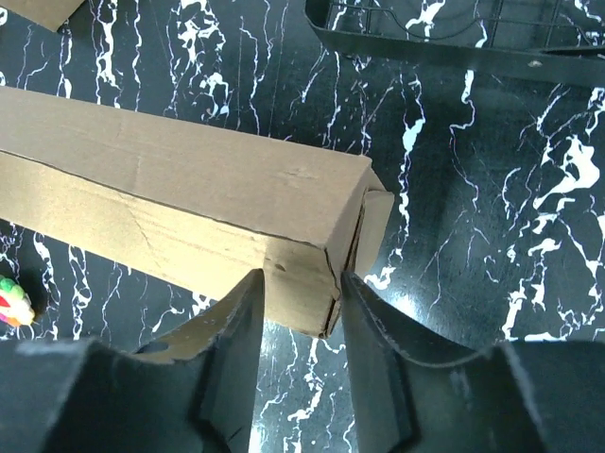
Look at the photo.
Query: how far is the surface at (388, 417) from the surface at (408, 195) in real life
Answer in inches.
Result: Just about 10.3 in.
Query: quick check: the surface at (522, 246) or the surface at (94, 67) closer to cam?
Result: The surface at (522, 246) sits closer.
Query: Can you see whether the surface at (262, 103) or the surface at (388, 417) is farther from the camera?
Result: The surface at (262, 103) is farther.
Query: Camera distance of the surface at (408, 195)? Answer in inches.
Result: About 12.3 in.
